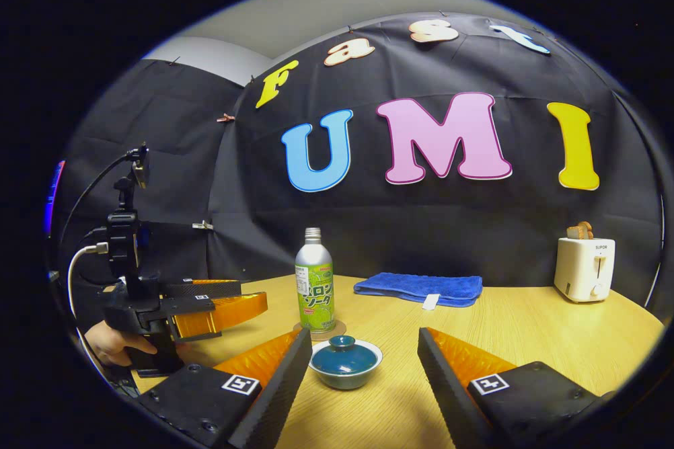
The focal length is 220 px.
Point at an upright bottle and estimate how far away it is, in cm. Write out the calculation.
Location: (315, 281)
Edges: (295, 281), (333, 280)
Size in the image = sqrt((333 - 295)**2 + (281 - 280)**2) = 38 px
Actual size ~ 6.5 cm
Distance from the camera = focal length * actual size / size in the image = 220 * 6.5 / 38 = 37.6 cm
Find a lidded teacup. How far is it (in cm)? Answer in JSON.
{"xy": [345, 361], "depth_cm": 18.5}
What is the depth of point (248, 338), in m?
0.318
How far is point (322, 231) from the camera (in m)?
0.874
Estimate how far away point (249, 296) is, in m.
0.216
